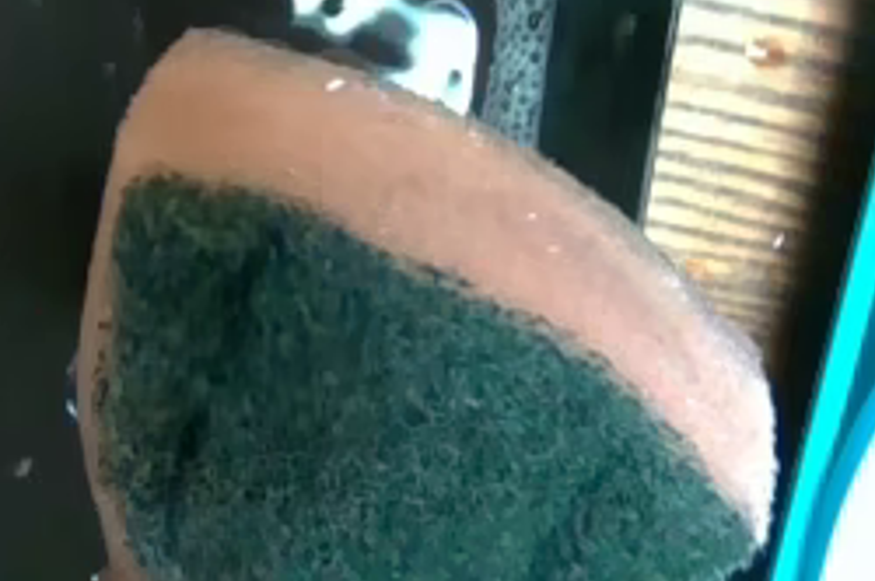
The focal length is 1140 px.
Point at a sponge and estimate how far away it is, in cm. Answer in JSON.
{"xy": [425, 407], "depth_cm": 8.3}
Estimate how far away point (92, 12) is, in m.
0.17
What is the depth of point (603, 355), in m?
0.09
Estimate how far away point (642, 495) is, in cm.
8.5
